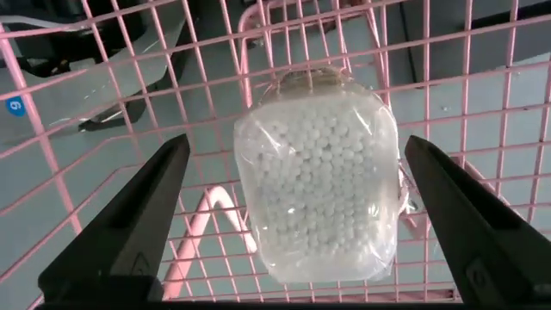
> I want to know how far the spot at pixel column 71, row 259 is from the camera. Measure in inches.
about 2.8 in
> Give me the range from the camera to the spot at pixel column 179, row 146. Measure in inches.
about 4.7 in
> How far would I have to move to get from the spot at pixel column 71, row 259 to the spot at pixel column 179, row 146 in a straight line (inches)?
about 2.3 in
